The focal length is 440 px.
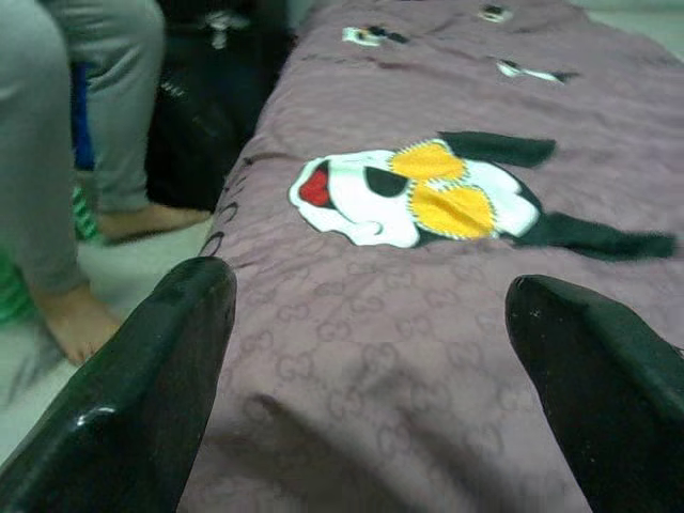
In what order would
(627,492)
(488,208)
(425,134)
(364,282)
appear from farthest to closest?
(425,134), (488,208), (364,282), (627,492)

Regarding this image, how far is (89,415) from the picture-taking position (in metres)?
0.055

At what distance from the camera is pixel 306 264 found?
0.253 metres

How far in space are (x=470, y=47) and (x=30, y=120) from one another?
2.231 feet

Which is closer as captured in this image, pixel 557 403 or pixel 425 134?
pixel 557 403

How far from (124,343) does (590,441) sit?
0.245 feet

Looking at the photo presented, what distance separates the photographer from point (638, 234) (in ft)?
0.912

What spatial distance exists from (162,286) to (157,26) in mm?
952

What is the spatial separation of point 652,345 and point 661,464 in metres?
0.017

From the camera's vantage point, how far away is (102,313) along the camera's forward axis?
0.784 metres

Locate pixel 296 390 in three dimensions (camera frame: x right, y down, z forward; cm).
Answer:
(-1.9, 5.6, 18.3)

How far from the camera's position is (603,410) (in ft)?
0.220

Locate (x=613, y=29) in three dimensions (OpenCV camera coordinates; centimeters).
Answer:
(55.0, -46.1, 88.2)

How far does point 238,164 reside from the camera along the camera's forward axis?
457mm

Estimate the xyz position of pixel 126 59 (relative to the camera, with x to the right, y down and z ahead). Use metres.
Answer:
(-0.409, -0.374, 0.827)

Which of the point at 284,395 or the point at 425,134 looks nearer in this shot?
the point at 284,395

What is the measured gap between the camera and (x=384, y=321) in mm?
201

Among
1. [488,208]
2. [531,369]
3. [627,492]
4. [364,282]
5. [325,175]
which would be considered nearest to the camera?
[627,492]

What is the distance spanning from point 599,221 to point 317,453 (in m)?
0.250

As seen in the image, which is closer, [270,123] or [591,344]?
[591,344]

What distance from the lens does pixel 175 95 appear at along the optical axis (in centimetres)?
100.4

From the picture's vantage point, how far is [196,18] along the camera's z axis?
1.031m

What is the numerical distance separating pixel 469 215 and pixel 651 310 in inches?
5.14
